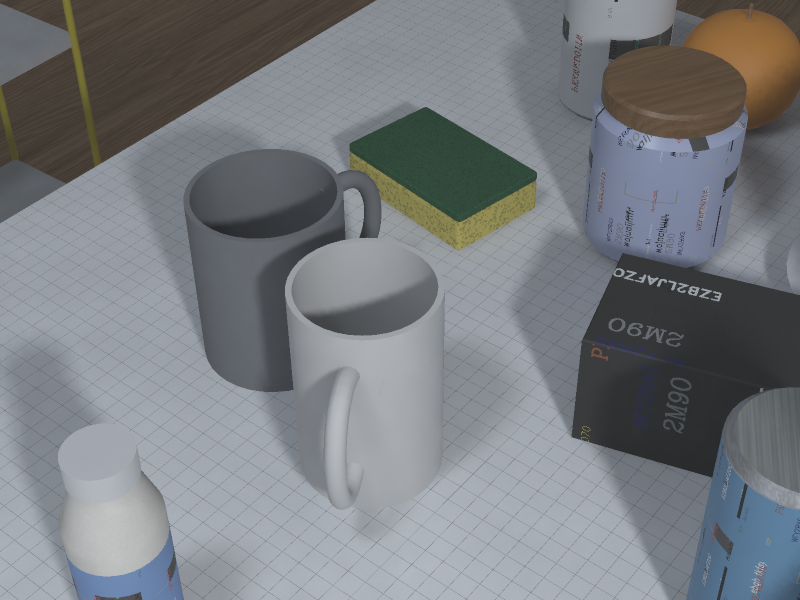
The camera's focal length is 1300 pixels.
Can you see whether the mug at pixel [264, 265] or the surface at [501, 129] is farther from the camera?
the surface at [501, 129]
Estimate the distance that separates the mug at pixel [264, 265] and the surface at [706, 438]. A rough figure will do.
around 9 inches
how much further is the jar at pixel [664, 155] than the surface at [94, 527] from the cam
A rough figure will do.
around 8 inches
